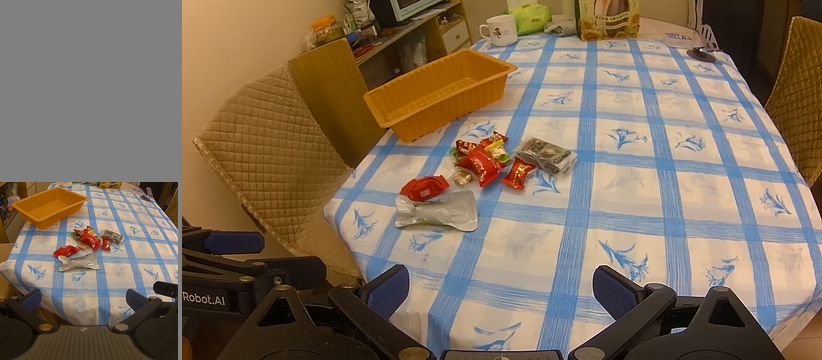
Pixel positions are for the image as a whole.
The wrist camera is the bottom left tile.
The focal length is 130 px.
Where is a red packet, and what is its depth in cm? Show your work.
Pixel: (66, 251)
Opposite edges: (53, 255), (77, 248)
Span in pixels = √((77 − 53)² + (255 − 248)²) = 25 px
True span ≈ 7.8 cm
Depth = focal length × true span / span in pixels = 130 × 7.8 / 25 = 40.6 cm
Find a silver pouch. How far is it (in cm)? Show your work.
Pixel: (79, 262)
Opposite edges: (62, 263), (97, 260)
Span in pixels = √((97 − 62)² + (263 − 260)²) = 35 px
True span ≈ 10.2 cm
Depth = focal length × true span / span in pixels = 130 × 10.2 / 35 = 37.9 cm
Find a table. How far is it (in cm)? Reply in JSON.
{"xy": [148, 245], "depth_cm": 46.8}
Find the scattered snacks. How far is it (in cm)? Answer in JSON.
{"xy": [92, 238], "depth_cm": 41.2}
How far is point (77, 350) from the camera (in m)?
0.045
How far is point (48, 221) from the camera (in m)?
0.440
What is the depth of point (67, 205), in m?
0.598
